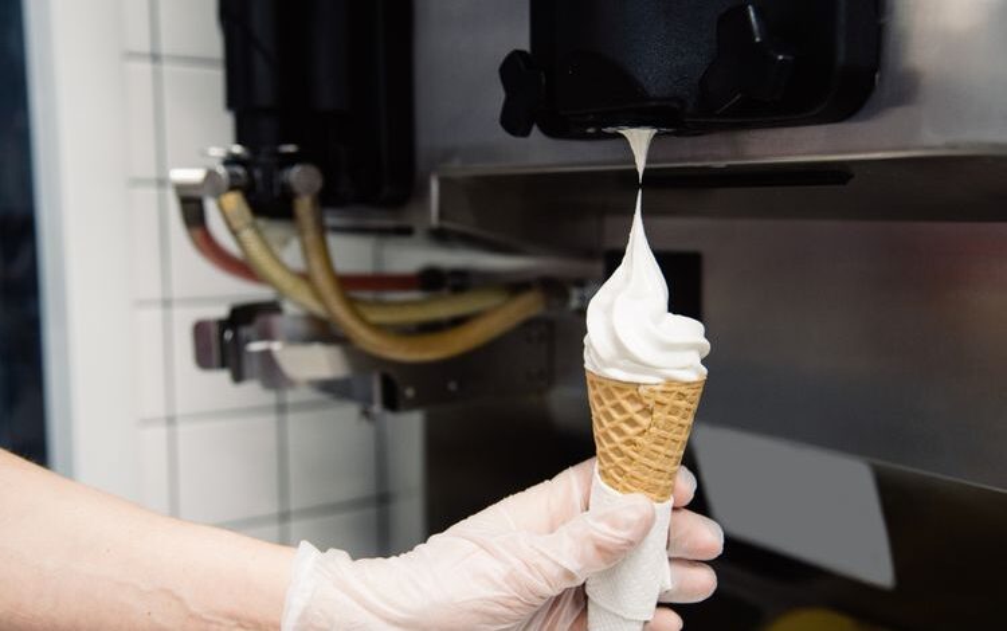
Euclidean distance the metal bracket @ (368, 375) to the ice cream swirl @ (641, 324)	14 inches
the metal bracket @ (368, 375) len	9 inches
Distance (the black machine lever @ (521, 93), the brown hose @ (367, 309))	11 inches
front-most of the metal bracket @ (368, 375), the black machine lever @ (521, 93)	The black machine lever
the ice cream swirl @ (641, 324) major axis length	3 inches
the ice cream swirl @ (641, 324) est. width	2 inches
